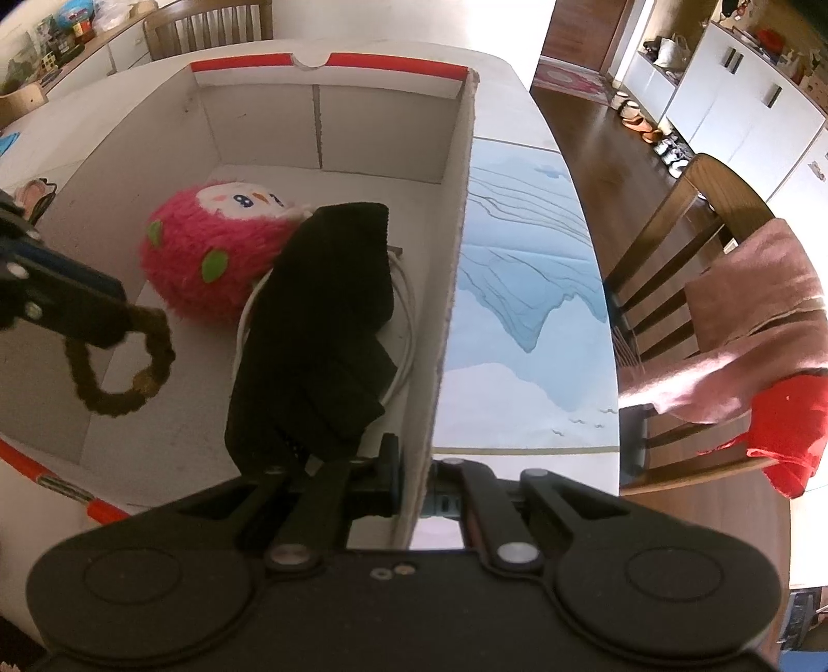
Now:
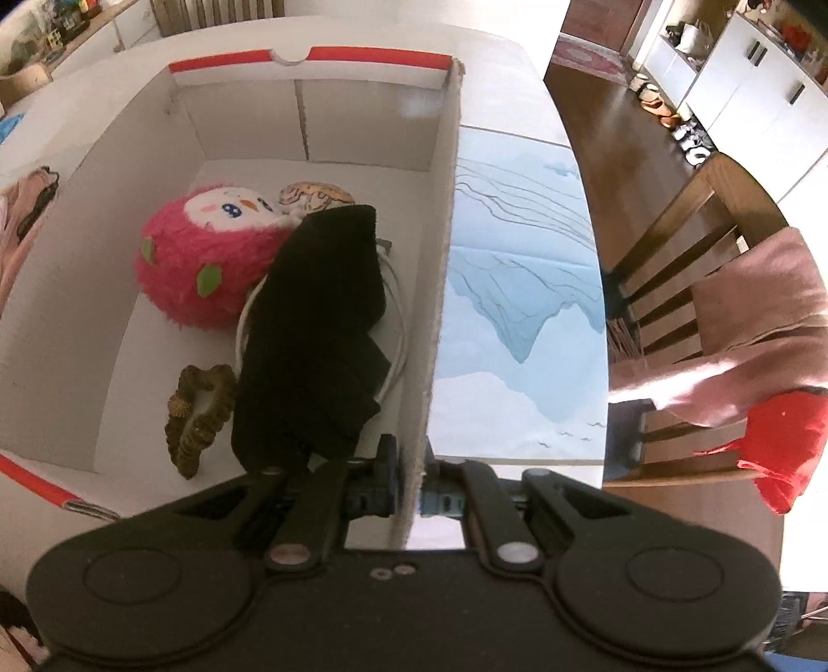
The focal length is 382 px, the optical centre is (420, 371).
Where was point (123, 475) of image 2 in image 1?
[133, 437]
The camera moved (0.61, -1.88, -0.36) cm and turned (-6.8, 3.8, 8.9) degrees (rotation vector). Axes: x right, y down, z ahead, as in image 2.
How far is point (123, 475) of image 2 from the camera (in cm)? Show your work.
Same point in image 1: (133, 437)
Lens distortion: too large to triangulate
Depth ≈ 18.4 cm
